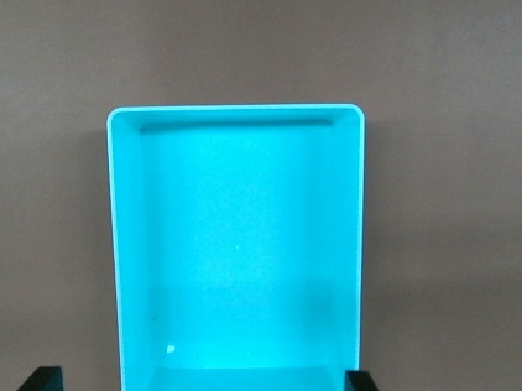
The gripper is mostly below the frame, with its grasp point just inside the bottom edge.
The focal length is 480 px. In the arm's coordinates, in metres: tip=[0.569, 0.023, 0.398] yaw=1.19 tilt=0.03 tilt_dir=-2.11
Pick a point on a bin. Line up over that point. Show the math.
Bin: pixel (236, 113)
Spot straight below the gripper: (235, 221)
Offset right in the image ≈ 0.003 m
Offset up in the image ≈ 0.116 m
Image right, in the arm's axes = (cos(yaw), sin(yaw)) = (cos(1.19), sin(1.19)) = (0.372, 0.928)
Image up, in the arm's axes = (-sin(yaw), cos(yaw)) = (-0.928, 0.372)
Move = offset right × image right + offset up × image up = 0.003 × (0.372, 0.928) + 0.116 × (-0.928, 0.372) = (-0.107, 0.046) m
Target = tip + move = (0.569, 0.023) + (-0.107, 0.046) = (0.462, 0.069) m
Distance to move = √((-0.107)² + 0.046²) = 0.116 m
Lined up to begin with (within 0.02 m)? 0.116 ≥ 0.02, so no
